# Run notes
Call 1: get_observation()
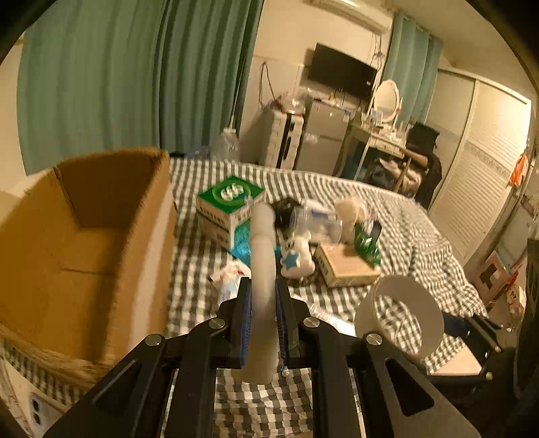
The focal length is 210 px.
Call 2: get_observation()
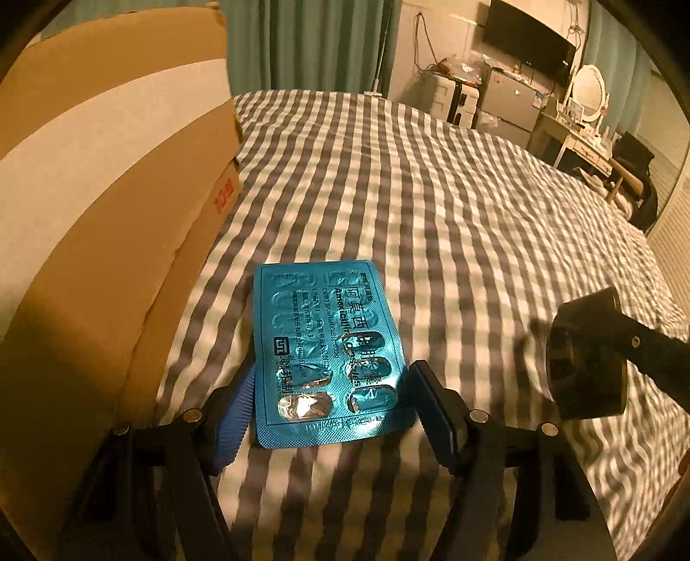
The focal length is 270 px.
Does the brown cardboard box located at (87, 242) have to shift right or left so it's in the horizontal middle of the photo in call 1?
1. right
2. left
1

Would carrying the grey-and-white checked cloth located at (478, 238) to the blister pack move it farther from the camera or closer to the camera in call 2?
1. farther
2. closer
2

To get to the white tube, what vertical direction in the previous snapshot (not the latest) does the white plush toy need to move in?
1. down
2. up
1

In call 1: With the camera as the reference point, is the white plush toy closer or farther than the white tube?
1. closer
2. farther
2

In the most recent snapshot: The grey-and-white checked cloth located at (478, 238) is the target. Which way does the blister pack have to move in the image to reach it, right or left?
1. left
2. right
2

